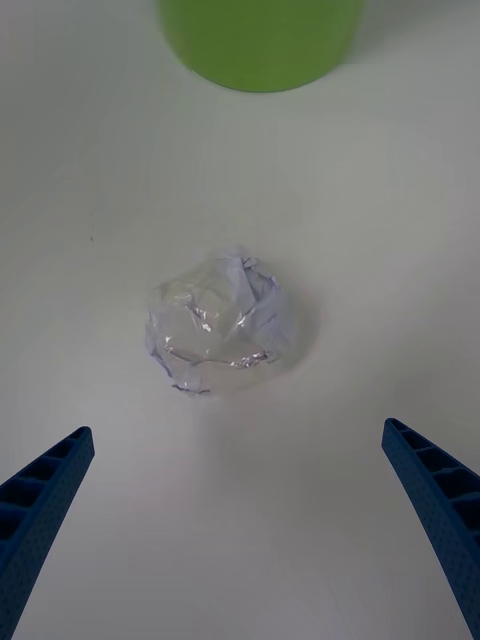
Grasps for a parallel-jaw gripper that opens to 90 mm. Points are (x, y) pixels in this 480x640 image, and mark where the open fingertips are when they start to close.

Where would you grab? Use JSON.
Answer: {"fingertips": [[137, 355], [299, 301]]}

